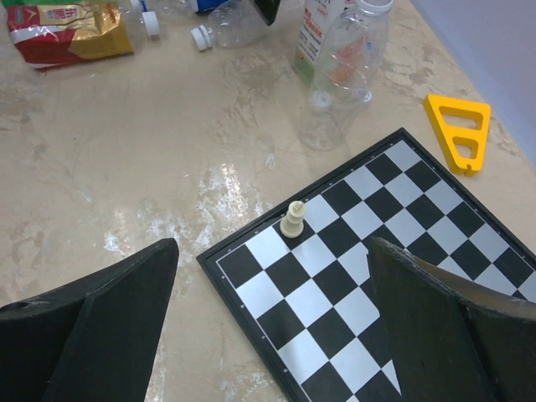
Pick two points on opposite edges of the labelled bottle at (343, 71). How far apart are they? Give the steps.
Actual size ≈ 5.9 cm
Edges: (317, 64), (371, 79)
Size in the image = √((371 - 317)² + (79 - 64)²) = 56 px
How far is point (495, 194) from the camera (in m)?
0.432
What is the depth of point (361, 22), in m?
0.284
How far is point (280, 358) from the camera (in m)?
0.308
